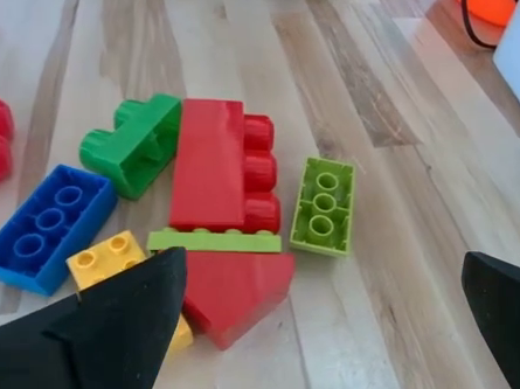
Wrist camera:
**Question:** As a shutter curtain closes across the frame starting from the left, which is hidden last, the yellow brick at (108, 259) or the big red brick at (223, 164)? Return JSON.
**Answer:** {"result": "the big red brick"}

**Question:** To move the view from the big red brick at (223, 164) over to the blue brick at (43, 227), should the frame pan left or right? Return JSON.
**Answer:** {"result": "left"}

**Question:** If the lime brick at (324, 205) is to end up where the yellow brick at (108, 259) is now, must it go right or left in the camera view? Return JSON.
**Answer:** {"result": "left"}

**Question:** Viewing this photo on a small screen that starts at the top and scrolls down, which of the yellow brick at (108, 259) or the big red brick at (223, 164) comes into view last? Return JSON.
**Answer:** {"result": "the yellow brick"}

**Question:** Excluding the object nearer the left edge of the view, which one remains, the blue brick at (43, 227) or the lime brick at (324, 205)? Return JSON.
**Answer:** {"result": "the lime brick"}

